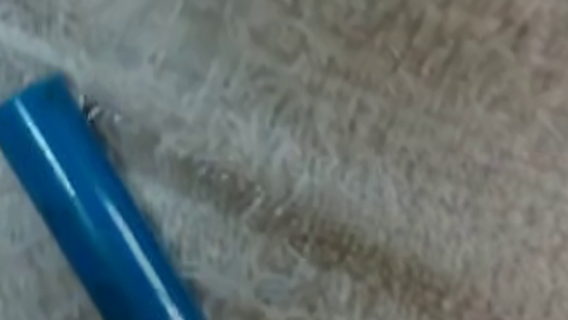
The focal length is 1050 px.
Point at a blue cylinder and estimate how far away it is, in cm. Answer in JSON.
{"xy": [52, 147], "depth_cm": 20.3}
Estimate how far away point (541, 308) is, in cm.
23.0
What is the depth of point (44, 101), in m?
0.204
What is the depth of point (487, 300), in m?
0.228
